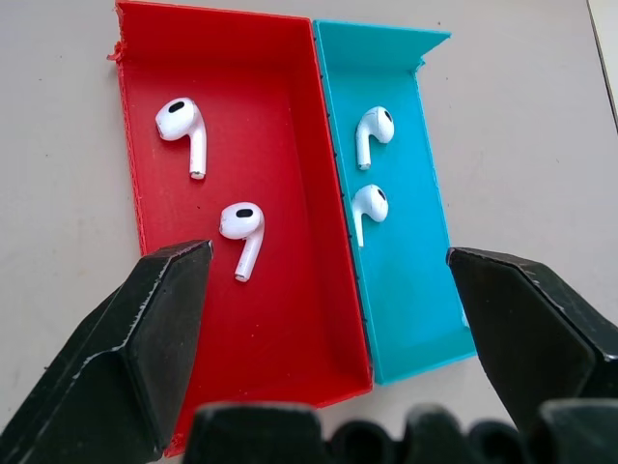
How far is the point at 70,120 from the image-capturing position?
146 millimetres

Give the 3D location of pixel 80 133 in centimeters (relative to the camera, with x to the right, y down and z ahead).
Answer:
(-8.6, -3.8, 14.6)

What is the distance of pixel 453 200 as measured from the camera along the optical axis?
0.656 ft

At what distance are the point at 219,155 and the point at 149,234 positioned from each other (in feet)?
0.142

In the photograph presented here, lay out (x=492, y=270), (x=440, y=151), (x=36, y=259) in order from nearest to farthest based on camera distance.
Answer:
(x=492, y=270), (x=36, y=259), (x=440, y=151)

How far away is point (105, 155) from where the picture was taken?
148 millimetres

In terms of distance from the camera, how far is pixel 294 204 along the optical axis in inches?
6.66

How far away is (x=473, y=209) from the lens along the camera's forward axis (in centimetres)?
20.3

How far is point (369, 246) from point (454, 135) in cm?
8.4

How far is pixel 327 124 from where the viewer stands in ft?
0.492

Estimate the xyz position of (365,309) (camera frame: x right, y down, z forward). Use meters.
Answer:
(0.023, 0.029, 0.144)

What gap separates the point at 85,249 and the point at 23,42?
8.3cm

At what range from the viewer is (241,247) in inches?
6.21

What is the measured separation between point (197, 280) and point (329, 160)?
3.10 inches

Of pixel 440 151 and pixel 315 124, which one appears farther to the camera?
pixel 440 151

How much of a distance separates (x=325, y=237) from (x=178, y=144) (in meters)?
0.071

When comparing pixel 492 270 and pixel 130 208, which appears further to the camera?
pixel 130 208

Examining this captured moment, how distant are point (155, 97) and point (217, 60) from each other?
3.1 cm

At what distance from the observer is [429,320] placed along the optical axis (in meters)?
0.181

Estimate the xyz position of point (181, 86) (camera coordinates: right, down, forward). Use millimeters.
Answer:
(-52, -61, 159)

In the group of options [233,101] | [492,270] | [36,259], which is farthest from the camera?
[233,101]

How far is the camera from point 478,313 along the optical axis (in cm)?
8.9
